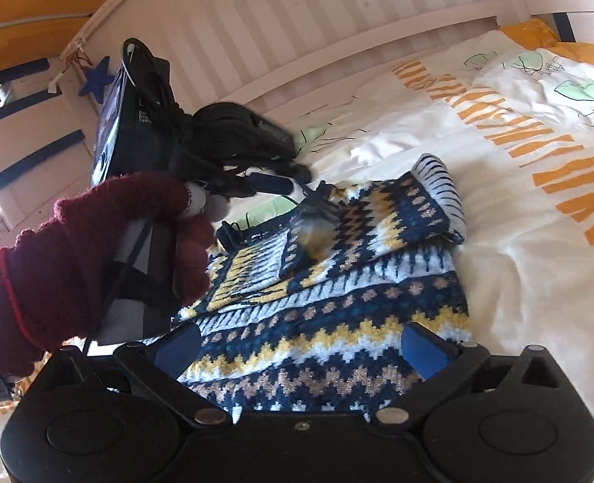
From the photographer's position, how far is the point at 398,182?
1.020 feet

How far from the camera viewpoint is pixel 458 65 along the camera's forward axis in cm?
71.6

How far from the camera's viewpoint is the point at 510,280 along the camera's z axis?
0.541 ft

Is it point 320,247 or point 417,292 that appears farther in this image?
point 320,247

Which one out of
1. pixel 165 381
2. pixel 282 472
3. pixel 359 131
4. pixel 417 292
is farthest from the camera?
pixel 359 131

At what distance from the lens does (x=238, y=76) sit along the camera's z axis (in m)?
1.086

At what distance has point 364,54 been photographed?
962 mm

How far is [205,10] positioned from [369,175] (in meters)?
1.102

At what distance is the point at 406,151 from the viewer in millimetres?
399

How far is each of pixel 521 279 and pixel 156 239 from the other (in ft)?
0.713

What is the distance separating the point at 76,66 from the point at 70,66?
0.136ft

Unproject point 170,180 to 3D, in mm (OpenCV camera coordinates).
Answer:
(-67, -32, 152)

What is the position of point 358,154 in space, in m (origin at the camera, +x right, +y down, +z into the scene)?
(0.100, -0.143, 0.489)

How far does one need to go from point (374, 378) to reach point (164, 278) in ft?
0.405

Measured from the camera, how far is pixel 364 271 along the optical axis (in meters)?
0.230

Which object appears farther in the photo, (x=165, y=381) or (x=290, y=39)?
(x=290, y=39)

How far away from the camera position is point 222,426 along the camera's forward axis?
0.052m

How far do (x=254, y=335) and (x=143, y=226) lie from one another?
139mm

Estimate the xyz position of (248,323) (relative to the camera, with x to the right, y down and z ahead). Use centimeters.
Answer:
(-4.2, 7.1, 26.1)

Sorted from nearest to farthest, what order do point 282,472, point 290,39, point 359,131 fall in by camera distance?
1. point 282,472
2. point 359,131
3. point 290,39

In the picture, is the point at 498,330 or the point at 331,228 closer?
the point at 498,330

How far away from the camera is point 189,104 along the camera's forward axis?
117.3cm

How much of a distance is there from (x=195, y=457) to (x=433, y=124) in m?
0.514
